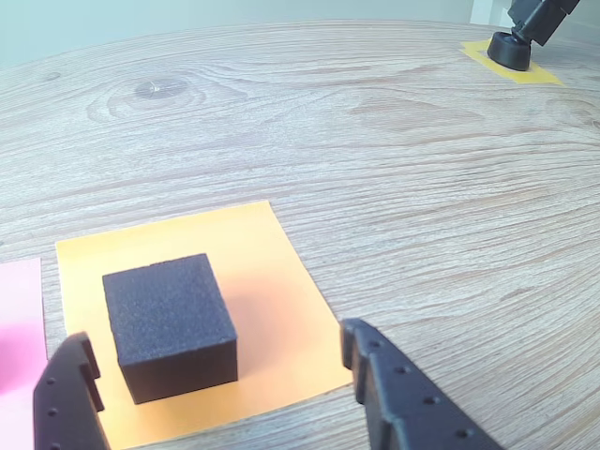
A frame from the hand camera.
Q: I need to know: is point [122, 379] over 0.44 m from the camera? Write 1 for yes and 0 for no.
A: 0
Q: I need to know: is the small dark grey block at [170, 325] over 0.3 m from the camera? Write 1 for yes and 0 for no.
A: 0
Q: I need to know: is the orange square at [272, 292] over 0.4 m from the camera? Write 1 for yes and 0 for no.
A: 0
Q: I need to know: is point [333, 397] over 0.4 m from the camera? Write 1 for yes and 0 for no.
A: 0
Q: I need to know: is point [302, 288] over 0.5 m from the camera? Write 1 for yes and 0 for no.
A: 0
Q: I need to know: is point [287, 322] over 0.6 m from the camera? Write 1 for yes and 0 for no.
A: 0
